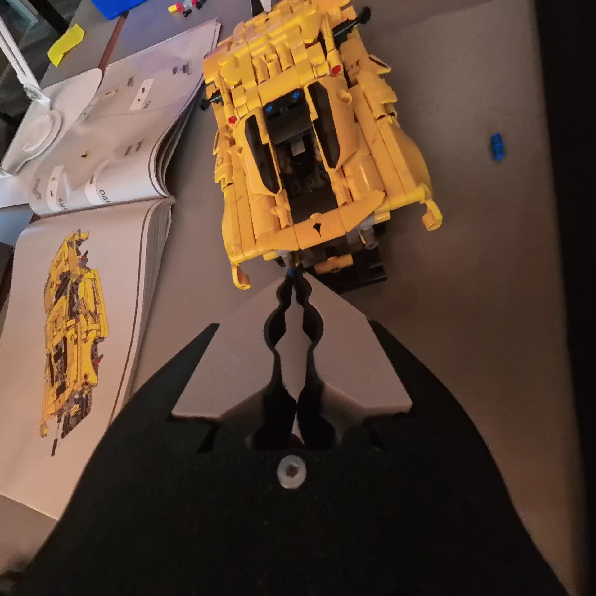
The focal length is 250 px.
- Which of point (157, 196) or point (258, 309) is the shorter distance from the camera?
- point (258, 309)
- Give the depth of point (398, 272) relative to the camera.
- approximately 15.7 centimetres
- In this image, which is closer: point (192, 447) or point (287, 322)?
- point (192, 447)
